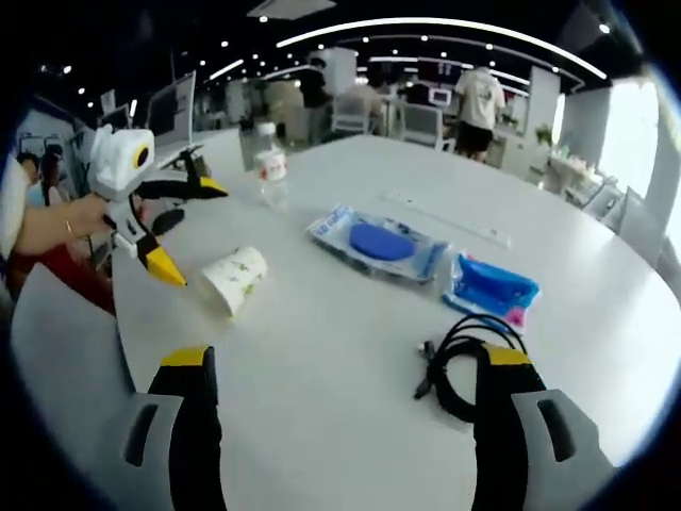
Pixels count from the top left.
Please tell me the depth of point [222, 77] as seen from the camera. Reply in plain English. Depth: 3.20 m.
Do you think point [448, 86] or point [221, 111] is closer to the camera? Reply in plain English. Point [448, 86] is the nearer one.
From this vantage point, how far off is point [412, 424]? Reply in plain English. Looks like 0.16 m.
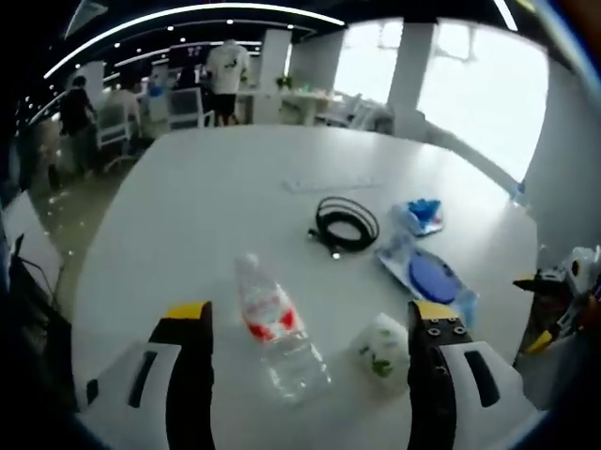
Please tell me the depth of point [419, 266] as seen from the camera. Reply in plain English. Depth: 0.29 m.
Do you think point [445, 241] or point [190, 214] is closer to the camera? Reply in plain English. Point [190, 214] is the nearer one.
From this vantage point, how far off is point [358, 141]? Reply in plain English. Looks like 0.87 m.
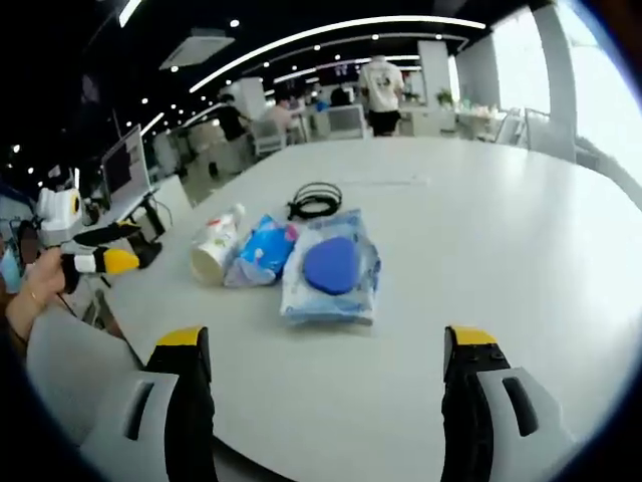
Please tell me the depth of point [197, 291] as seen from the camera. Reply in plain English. Depth: 0.30 m.
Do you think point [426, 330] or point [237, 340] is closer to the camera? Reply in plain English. Point [426, 330] is the nearer one.
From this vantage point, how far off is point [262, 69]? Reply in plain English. Looks like 4.05 m.
